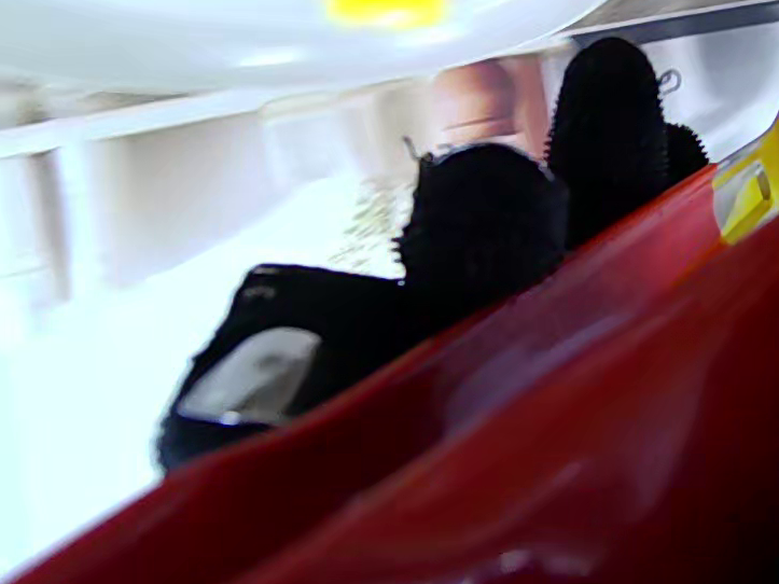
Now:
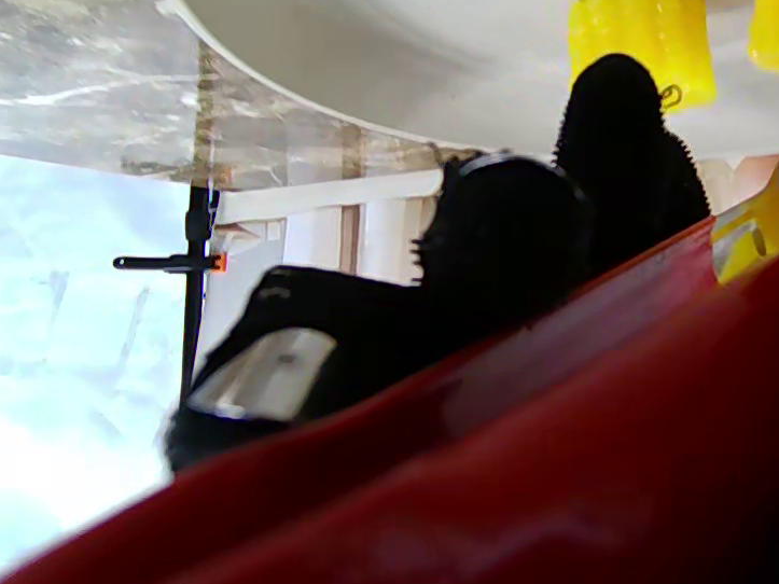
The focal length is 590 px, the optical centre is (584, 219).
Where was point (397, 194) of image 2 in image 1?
[97, 135]
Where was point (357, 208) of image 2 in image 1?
[47, 155]
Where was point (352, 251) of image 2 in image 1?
[48, 202]
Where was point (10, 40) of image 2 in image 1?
out of view
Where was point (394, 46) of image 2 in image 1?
[47, 11]
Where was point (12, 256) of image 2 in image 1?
out of view
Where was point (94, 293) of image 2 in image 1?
out of view
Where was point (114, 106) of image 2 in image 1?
out of view
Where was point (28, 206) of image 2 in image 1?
out of view
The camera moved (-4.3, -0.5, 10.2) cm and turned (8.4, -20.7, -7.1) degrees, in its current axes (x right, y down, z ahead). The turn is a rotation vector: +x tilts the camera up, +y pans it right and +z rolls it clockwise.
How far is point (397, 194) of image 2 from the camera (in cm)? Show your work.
Same point in image 1: (97, 135)
Lens distortion: small
Without the rotation = (97, 135) rotated by (-8.4, 20.7, 7.1) degrees = (392, 194)
Parallax in x = 392 - 397 = -5 px, too small to triangulate
Depth by eye ≈ 60.4 cm
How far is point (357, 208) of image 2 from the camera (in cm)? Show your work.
Same point in image 1: (47, 155)
Lens distortion: too large to triangulate
Depth by eye ≈ 65.1 cm
